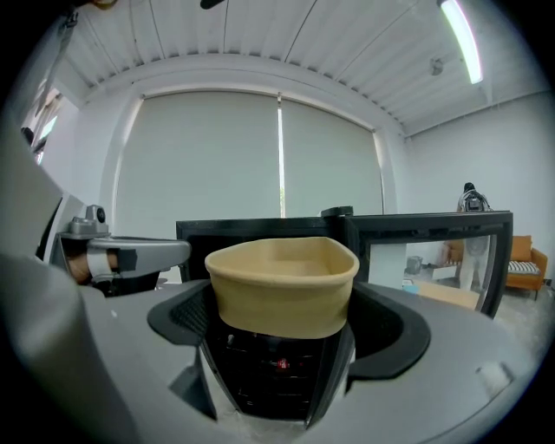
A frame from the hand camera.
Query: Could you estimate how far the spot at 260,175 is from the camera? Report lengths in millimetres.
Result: Estimated at 1231 millimetres.
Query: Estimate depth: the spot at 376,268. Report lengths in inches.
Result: 7.0 inches, roughly.
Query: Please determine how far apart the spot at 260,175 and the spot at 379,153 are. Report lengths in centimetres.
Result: Just about 211.1 centimetres.
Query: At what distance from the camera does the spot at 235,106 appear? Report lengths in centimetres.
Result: Roughly 113.7 centimetres.
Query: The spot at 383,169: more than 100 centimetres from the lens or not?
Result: Yep.
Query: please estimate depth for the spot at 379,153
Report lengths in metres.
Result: Around 1.783 metres.
